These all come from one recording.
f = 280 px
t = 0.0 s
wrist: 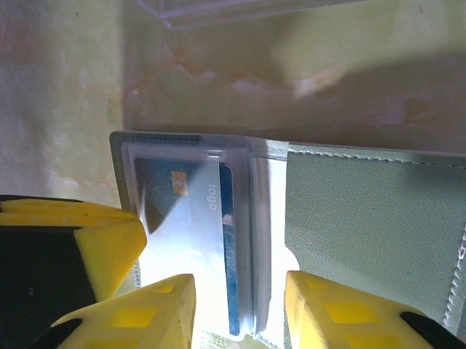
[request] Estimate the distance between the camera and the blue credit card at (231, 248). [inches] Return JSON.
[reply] {"estimate_in": 4.8}
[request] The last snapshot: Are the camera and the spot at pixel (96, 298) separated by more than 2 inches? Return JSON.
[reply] {"estimate": true}
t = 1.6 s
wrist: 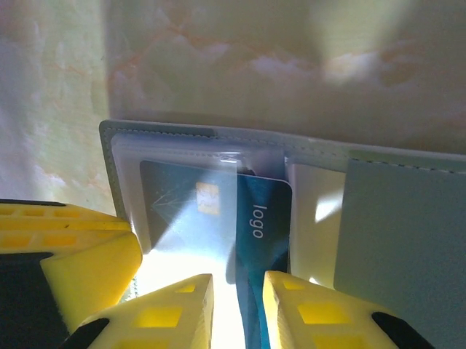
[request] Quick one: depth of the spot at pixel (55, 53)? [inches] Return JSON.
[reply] {"estimate_in": 5.1}
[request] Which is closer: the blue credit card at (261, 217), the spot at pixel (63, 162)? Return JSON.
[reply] {"estimate": "blue credit card at (261, 217)"}
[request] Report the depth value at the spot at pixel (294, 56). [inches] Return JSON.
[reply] {"estimate_in": 3.0}
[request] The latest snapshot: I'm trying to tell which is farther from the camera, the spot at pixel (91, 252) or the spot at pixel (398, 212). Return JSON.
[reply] {"estimate": "spot at pixel (91, 252)"}
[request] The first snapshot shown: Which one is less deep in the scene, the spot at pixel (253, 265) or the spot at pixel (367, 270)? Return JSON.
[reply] {"estimate": "spot at pixel (367, 270)"}
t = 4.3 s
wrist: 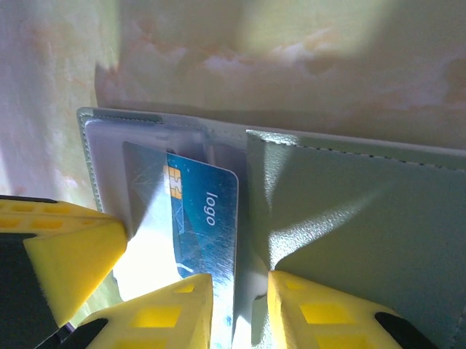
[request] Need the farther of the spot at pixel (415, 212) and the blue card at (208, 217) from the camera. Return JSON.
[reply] {"estimate": "blue card at (208, 217)"}
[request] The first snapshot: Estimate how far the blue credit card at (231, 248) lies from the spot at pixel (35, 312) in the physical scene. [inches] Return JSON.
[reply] {"estimate_in": 3.0}
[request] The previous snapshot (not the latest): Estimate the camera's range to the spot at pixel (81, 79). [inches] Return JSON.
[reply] {"estimate_in": 5.0}
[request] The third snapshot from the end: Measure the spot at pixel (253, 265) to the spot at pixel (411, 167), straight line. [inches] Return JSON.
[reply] {"estimate_in": 3.0}
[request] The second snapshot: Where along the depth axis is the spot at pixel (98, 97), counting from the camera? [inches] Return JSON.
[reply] {"estimate_in": 4.9}
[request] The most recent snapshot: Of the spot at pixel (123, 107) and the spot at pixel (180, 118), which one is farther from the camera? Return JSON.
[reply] {"estimate": "spot at pixel (123, 107)"}
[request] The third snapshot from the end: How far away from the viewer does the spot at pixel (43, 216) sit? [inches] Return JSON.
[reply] {"estimate_in": 4.8}
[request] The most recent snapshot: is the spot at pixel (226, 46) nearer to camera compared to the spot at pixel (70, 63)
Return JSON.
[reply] {"estimate": true}
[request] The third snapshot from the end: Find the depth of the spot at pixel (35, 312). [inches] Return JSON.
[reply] {"estimate_in": 4.0}
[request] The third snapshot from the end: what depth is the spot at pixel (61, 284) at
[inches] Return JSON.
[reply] {"estimate_in": 4.2}
